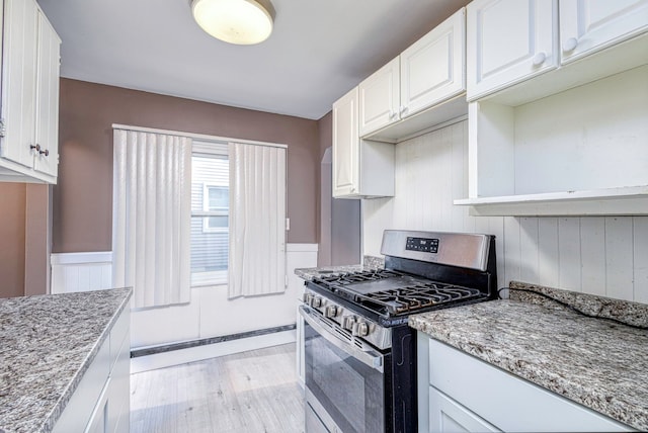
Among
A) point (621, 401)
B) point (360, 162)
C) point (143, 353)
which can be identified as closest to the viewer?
point (621, 401)

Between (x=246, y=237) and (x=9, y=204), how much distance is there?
175cm

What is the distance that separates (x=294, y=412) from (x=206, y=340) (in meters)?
1.20

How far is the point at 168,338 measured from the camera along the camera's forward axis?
2.66 m

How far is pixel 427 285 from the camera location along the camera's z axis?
1.53m

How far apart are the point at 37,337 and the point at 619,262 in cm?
201

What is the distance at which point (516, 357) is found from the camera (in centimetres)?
80

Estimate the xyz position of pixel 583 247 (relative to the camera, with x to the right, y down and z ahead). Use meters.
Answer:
(1.04, 0.12, 1.20)

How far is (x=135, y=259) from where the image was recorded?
2.55m

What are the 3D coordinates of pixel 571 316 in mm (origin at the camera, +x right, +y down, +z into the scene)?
(944, 380, 1145)

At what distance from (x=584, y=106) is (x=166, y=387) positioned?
10.0 feet

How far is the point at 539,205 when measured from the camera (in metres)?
1.19

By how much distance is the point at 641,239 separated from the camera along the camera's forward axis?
3.47 ft

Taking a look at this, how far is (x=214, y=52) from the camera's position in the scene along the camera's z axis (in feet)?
6.65

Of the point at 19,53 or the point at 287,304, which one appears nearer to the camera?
the point at 19,53

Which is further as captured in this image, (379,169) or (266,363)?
(266,363)

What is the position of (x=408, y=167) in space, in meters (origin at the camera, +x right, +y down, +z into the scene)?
(0.59, -0.34, 2.09)

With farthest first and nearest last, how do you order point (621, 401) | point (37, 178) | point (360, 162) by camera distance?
point (360, 162) → point (37, 178) → point (621, 401)

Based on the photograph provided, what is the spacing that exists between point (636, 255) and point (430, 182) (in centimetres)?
101

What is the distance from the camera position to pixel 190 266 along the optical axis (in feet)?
9.28

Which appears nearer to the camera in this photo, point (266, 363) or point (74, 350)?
point (74, 350)

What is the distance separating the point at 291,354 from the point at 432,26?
2841 millimetres

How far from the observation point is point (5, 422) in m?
0.56
